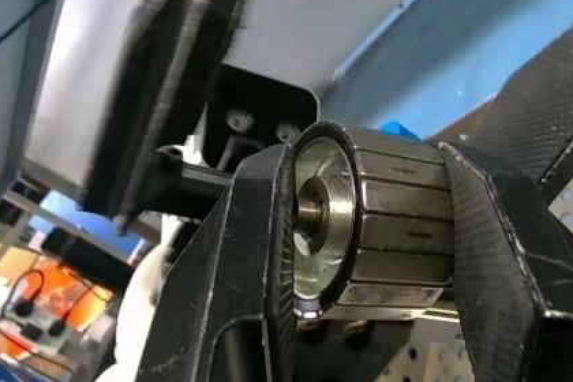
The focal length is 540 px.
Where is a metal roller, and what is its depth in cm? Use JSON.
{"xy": [374, 242], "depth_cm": 8.5}
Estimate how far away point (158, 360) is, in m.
0.061
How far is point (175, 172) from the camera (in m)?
0.122
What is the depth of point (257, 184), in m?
0.083
